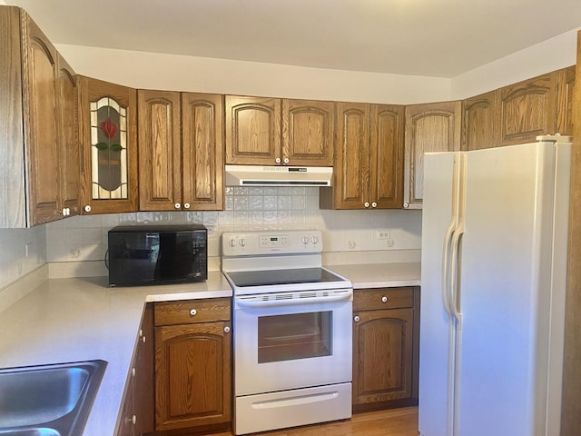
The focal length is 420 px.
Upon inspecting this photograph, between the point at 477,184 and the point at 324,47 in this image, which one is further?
the point at 324,47

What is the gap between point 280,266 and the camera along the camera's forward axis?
9.85ft

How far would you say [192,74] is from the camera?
112 inches

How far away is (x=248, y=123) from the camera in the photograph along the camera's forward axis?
267 centimetres

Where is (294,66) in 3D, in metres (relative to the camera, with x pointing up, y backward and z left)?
(1.10, -3.03, -0.03)

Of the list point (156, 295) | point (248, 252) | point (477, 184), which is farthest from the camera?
point (248, 252)

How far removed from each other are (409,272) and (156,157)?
187 cm

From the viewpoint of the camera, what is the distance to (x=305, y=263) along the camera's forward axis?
3.05m

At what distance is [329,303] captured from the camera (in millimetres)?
2549

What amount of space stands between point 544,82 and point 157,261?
93.2 inches

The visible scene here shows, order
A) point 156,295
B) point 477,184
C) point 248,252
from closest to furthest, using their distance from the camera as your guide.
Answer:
point 477,184 → point 156,295 → point 248,252

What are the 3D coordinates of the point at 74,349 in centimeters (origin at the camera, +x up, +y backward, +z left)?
(-48, -152, 79)

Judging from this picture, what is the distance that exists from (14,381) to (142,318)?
734 mm

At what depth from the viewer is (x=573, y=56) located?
2.36 meters

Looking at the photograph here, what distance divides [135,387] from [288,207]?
166 cm

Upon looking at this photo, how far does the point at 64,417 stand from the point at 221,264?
184 centimetres

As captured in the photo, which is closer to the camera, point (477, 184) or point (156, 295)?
point (477, 184)

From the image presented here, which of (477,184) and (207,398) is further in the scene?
(207,398)

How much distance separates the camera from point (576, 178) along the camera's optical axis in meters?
1.63

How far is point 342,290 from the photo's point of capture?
255 centimetres

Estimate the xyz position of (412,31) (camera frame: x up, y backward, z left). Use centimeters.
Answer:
(106, -236, -69)

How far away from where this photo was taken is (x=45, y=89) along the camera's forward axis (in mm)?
1588

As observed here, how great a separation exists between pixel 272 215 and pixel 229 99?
0.89 meters
